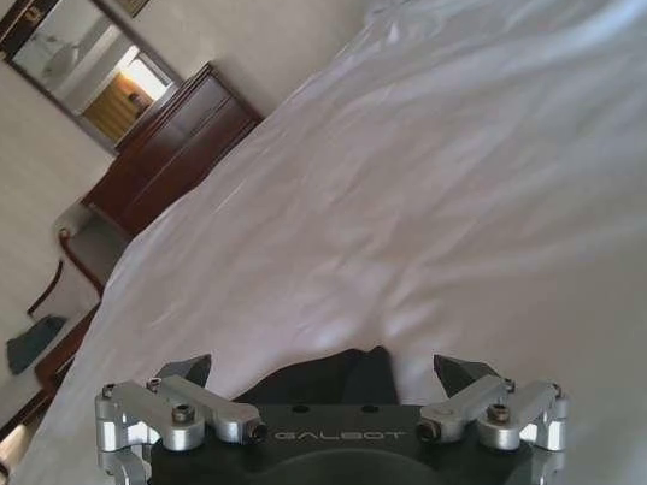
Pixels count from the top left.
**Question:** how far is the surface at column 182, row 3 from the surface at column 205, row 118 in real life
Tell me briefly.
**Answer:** Looks like 796 millimetres.

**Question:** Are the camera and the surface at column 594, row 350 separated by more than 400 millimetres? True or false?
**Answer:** false

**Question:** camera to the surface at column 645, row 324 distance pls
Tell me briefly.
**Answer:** Depth: 199 millimetres.

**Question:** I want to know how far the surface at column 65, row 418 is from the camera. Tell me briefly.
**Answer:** Approximately 709 millimetres.

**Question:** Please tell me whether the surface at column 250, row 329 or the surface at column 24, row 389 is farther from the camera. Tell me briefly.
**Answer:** The surface at column 24, row 389 sits farther back.

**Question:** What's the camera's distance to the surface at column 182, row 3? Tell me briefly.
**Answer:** 2917 millimetres, roughly.

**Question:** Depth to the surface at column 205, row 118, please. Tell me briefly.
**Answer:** I'd say 2757 millimetres.

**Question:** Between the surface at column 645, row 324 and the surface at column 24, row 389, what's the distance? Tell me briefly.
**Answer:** Best guess: 3632 millimetres.

